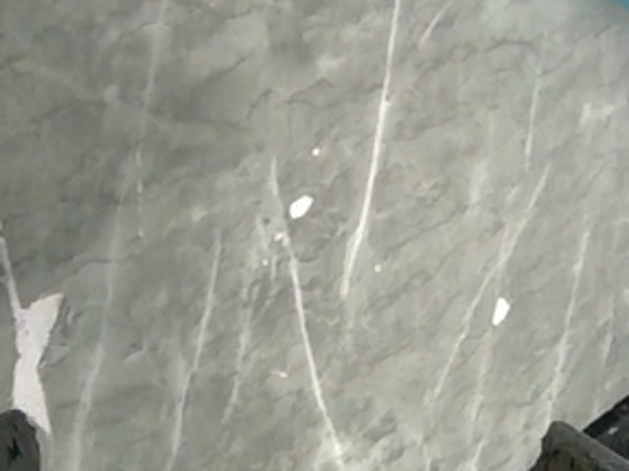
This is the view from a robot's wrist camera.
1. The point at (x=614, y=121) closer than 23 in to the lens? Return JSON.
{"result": true}
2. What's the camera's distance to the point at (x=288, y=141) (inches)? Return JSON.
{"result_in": 9.9}
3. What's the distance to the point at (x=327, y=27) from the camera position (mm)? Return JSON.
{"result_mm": 257}
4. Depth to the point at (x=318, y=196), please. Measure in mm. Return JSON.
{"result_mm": 263}
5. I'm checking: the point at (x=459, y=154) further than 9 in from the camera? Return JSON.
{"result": true}
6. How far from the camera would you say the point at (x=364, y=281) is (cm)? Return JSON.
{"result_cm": 28.1}
